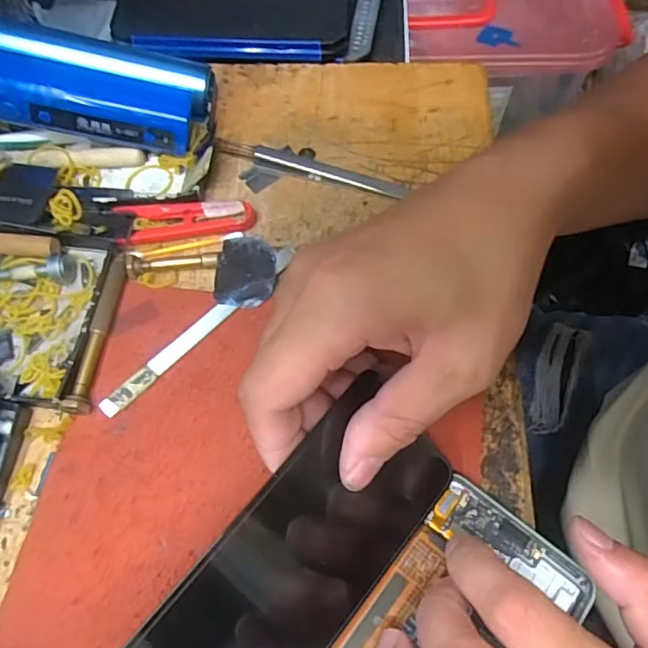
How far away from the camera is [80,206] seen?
317 millimetres

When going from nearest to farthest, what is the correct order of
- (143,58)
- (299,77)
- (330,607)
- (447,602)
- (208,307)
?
(447,602) < (330,607) < (208,307) < (143,58) < (299,77)

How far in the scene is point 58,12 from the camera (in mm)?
514

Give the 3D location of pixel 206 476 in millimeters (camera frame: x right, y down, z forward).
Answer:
(-55, 71, 257)

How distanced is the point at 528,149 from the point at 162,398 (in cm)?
20.0

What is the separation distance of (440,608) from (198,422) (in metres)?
0.136

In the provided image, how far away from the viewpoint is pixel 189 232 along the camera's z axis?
1.034 feet

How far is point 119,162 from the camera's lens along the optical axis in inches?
13.31

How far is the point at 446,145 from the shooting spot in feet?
1.125

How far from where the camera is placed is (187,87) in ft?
1.107

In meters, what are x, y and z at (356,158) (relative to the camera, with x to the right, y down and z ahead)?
(0.020, -0.103, 0.342)

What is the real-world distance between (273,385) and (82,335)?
14.4cm

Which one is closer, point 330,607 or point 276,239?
point 330,607

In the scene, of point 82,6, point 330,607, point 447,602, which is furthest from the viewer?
point 82,6

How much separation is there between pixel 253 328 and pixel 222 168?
11.6cm

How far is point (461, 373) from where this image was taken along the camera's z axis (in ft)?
0.619

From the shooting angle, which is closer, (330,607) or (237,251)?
(330,607)

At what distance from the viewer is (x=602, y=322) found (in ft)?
1.546

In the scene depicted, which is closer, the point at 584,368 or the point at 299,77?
the point at 299,77

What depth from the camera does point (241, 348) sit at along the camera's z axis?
283 millimetres

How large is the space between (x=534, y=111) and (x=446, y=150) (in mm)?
182

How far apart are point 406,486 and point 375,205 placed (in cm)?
16.2

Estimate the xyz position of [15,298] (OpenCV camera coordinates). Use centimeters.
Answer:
(-16.7, -1.4, 29.9)
